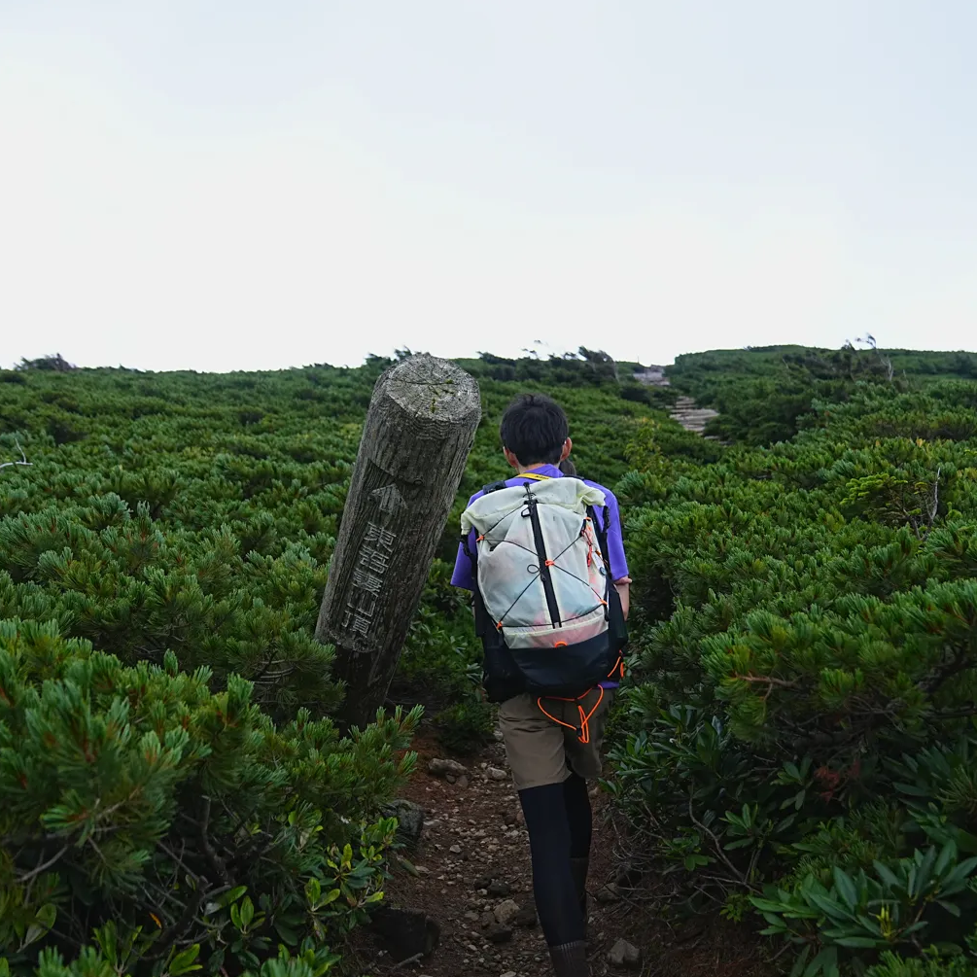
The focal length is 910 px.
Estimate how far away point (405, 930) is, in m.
3.766
